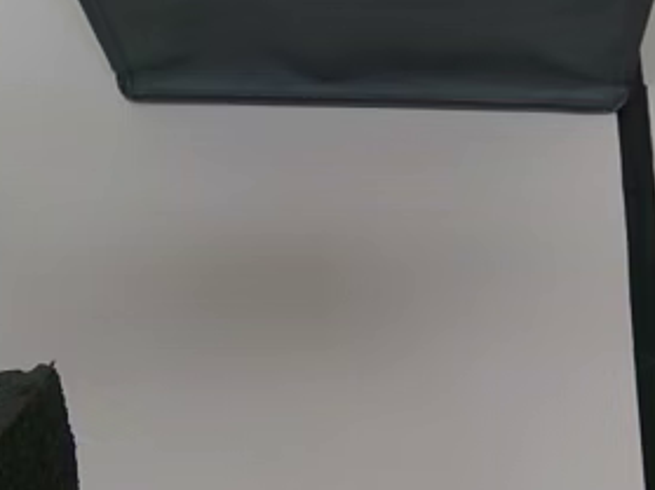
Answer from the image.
Say the depth of point (x=393, y=48). [mm] Roughly is fine. Format: JSON
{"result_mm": 513}
Depth to point (x=177, y=33), please. [mm] Roughly is fine. Format: JSON
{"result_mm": 522}
In three-dimensional space, how far apart are point (x=250, y=399) and point (x=393, y=48) (mm)? Roughly is fine. Format: JSON
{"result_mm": 204}
How far into the scene is point (x=559, y=1), counting from the camera (mm)? Roughly is fine. Format: JSON
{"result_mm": 467}
From the camera's point of view, is point (x=250, y=399) more than 200 millimeters away? Format: JSON
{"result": true}
how far is point (x=559, y=1) from point (x=177, y=33) in real life
[mm] Roughly is fine. Format: JSON
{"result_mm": 204}
